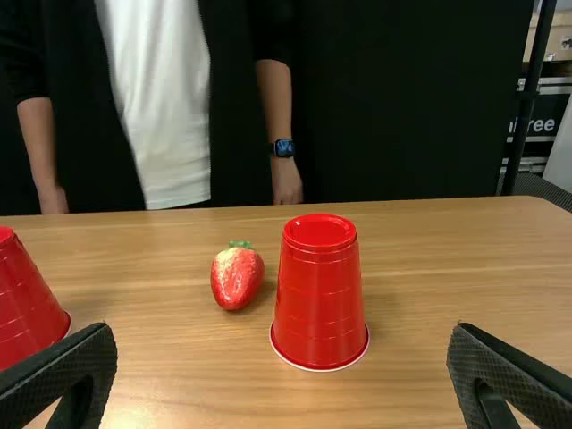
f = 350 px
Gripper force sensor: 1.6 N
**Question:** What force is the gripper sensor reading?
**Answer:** The gripper force sensor reads 1.6 N.

**Question:** Find the distance between the strawberry seen at x=237, y=276 and the camera. (in inches) Tell me briefly.
**Answer:** About 14.5 in from the camera.

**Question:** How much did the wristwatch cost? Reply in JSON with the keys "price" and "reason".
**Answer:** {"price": null, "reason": "The photo can't show what the watch cost."}

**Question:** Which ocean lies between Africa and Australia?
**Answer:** The Indian Ocean lies between Africa and Australia.

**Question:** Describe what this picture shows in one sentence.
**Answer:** A strawberry and two upside-down red cups sit on a wooden table between a gripper's dark fingers, with a person in a white top standing behind it.

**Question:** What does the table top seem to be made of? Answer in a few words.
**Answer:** Light brown wood

